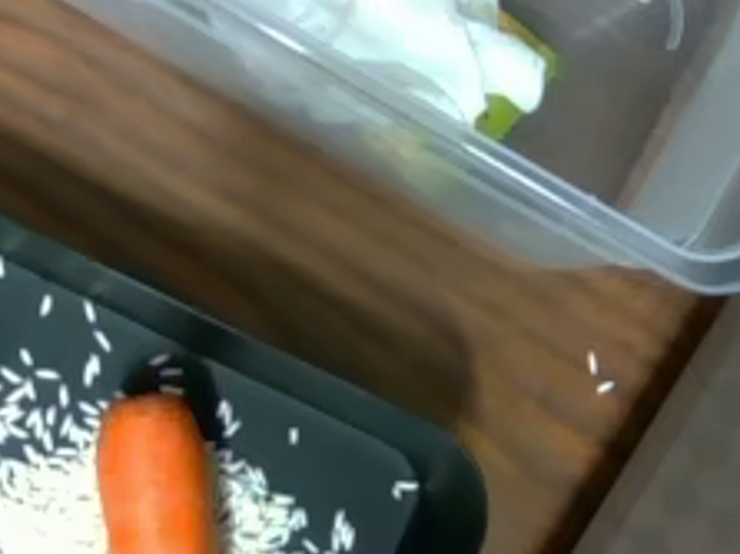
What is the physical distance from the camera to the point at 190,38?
0.919ft

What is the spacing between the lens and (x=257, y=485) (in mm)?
315

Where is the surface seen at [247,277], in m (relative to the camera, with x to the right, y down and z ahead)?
(-0.038, 0.000, 0.324)

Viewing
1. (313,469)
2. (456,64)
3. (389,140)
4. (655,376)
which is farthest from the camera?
(655,376)

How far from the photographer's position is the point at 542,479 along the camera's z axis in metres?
0.34

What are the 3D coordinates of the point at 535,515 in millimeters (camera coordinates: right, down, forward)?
(50, 74, 334)

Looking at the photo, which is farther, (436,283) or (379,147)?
(436,283)

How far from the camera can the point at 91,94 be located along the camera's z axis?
0.32m

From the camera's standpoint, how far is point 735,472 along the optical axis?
34.4cm

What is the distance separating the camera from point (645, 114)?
1.145ft

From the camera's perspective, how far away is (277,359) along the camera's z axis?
30.4cm

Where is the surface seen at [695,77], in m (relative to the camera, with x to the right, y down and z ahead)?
(0.099, -0.061, 0.342)

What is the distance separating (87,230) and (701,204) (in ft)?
0.56

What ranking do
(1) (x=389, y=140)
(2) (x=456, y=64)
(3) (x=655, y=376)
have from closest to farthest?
1. (1) (x=389, y=140)
2. (2) (x=456, y=64)
3. (3) (x=655, y=376)

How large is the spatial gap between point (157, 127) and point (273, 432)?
0.10 meters

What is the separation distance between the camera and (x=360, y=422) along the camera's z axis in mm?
320

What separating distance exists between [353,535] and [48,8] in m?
0.18

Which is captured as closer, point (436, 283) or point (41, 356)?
point (41, 356)

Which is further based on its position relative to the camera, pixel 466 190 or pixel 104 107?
pixel 104 107

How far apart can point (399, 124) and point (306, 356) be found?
0.10 m

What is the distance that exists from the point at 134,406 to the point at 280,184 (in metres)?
0.08

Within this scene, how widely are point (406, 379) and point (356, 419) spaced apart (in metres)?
0.02

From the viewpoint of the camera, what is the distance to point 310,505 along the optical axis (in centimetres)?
31.8
